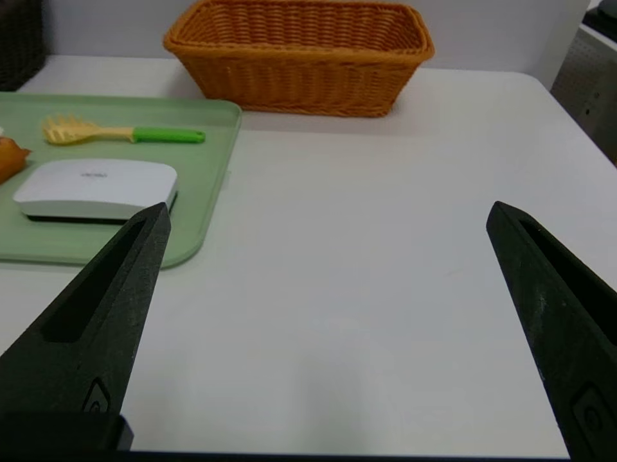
<question>What's the depth to the spot at (36, 158)? No need to be exact.</question>
<answer>42 cm</answer>
<question>Tell me how far it is between the spot at (598, 262) and the spot at (317, 111). No need to be exact.</question>
<answer>32 cm</answer>
<question>does the camera sit more than 87 cm from the spot at (252, 140)
Answer yes or no.</question>
<answer>no</answer>
<question>Q: distance between the spot at (148, 215) and the spot at (36, 158)? No need to be exact.</question>
<answer>40 cm</answer>
